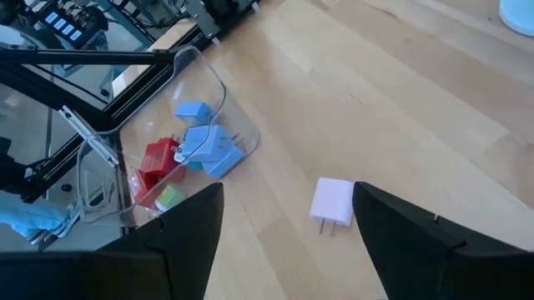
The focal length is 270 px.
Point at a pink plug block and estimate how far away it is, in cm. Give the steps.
Position in the image: (330, 209)
Opposite edges: (329, 222), (336, 179)
Apparent size = √((336 - 329)² + (222 - 179)²) = 44 px
Real size ≈ 4.6 cm
Depth = focal length × real size / apparent size = 270 × 4.6 / 44 = 28.2 cm
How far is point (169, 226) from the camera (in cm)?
6.9
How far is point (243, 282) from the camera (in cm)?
32.3
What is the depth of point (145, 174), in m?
0.43
